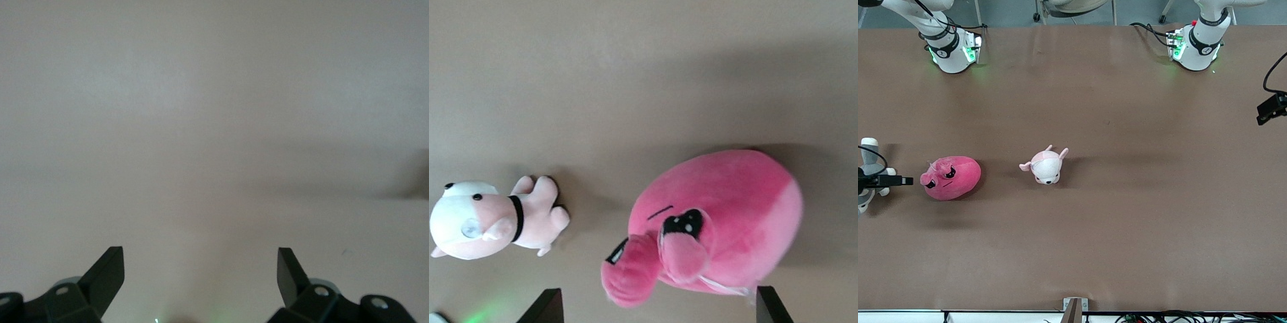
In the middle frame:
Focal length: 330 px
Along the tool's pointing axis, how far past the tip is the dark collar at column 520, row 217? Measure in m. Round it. 0.33 m
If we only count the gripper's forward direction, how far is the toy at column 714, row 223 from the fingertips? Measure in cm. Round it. 9 cm
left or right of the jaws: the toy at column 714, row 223 right
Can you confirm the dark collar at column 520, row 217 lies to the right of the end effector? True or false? false
